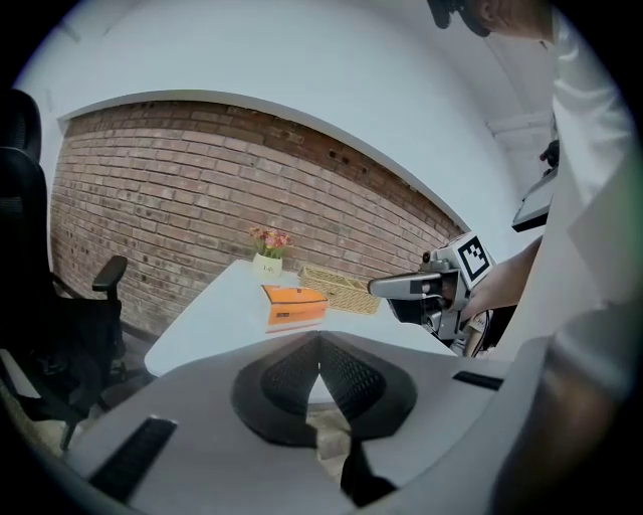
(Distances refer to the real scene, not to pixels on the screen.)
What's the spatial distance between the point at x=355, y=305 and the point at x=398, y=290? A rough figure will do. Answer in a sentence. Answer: Taking depth into account, the point at x=355, y=305 and the point at x=398, y=290 are 35 cm apart.
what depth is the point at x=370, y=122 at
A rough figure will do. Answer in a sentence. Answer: The range from the camera to the point at x=370, y=122 is 54 cm.
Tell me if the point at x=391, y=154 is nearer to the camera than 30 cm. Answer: no
